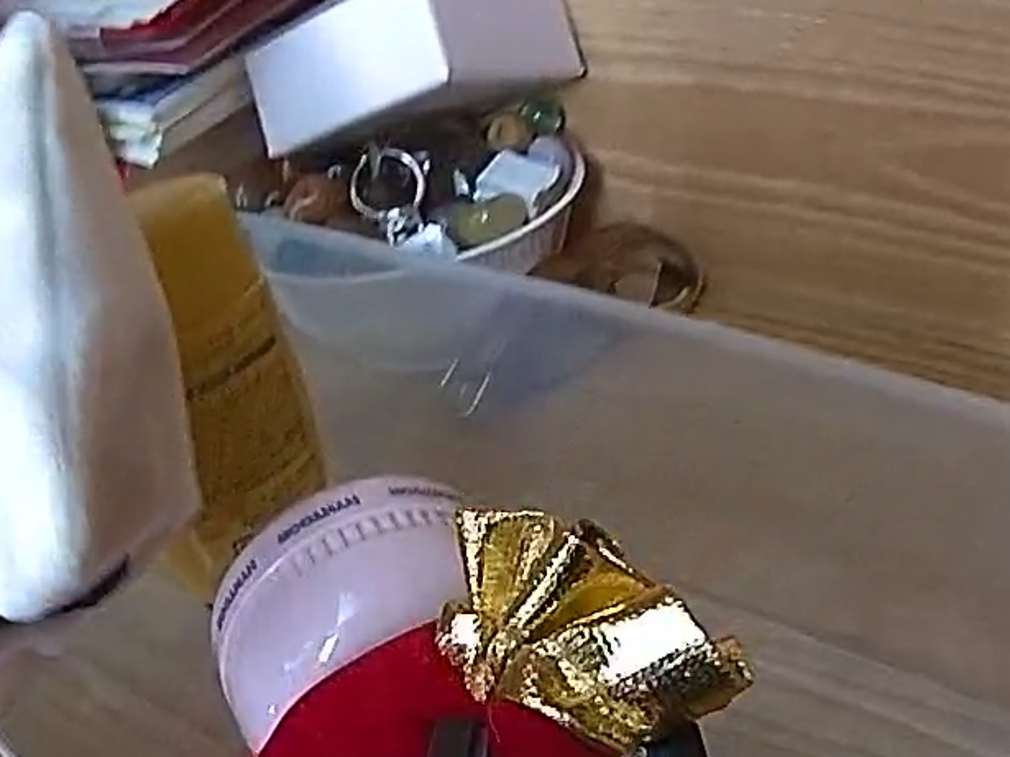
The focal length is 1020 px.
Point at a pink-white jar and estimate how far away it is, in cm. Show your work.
Position in the image: (325, 596)
Endpoints: (217, 671), (453, 496)
Size in the image = sqrt((453 - 217)^2 + (671 - 496)^2) = 294 px
Real size ≈ 4.5 cm
Distance = focal length * real size / size in the image = 1020 * 4.5 / 294 = 15.6 cm
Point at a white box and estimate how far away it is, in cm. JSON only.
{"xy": [408, 55], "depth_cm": 24.6}
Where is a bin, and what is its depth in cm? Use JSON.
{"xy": [900, 531], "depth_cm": 18.8}
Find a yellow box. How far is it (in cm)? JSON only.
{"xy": [243, 367], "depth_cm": 21.3}
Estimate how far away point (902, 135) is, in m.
0.270
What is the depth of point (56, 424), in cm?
10.6
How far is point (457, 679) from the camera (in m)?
0.117
